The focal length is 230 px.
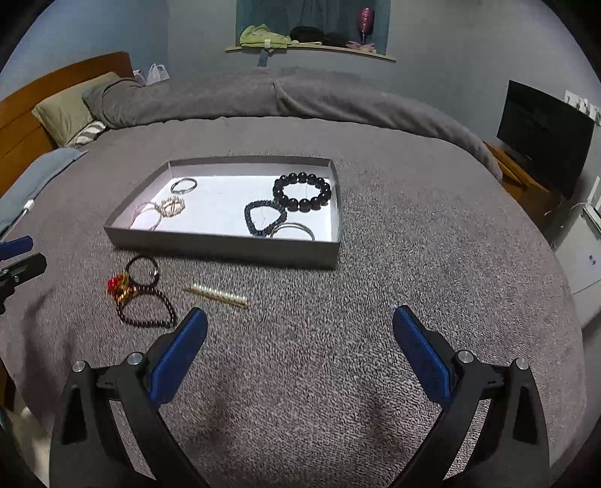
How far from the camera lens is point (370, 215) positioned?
290 mm

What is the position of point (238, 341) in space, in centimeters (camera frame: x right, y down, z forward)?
(-4.7, 7.6, 16.9)

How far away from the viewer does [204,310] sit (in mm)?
188

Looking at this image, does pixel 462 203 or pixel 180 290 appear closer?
pixel 180 290

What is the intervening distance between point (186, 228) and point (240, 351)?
17.8 cm

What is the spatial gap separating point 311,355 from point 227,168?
1.035 feet

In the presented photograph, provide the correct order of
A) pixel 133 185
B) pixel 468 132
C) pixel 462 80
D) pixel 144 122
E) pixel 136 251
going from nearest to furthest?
pixel 136 251, pixel 133 185, pixel 468 132, pixel 144 122, pixel 462 80

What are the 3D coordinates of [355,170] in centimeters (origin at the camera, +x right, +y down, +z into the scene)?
(10.3, -13.3, 38.6)

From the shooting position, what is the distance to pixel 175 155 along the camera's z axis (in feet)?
1.499

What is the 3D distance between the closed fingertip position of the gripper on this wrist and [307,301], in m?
0.071

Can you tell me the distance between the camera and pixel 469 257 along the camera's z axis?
230mm

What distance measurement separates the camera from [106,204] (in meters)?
0.326

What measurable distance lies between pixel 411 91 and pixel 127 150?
7.776 ft

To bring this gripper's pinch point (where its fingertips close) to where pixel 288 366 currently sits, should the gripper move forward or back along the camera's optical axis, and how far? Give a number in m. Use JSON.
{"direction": "forward", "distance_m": 0.029}

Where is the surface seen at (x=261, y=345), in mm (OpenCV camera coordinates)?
(-28, 78, 169)

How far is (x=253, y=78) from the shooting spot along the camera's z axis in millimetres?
892

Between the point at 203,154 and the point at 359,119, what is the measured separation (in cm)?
47.6

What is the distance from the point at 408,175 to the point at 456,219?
0.454 ft

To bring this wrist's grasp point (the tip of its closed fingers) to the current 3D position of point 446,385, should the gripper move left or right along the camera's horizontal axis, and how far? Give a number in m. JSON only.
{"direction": "right", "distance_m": 0.048}

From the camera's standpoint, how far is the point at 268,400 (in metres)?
0.142

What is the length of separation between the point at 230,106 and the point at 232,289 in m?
0.712

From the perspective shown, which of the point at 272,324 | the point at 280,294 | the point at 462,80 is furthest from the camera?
the point at 462,80

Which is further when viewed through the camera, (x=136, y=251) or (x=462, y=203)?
(x=462, y=203)

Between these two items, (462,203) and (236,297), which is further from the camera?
(462,203)

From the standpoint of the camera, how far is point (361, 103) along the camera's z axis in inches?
23.85

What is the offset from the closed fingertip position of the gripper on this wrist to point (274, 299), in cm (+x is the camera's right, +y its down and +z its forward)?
(-2.1, 1.0, 7.0)

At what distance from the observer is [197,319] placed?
0.097 metres
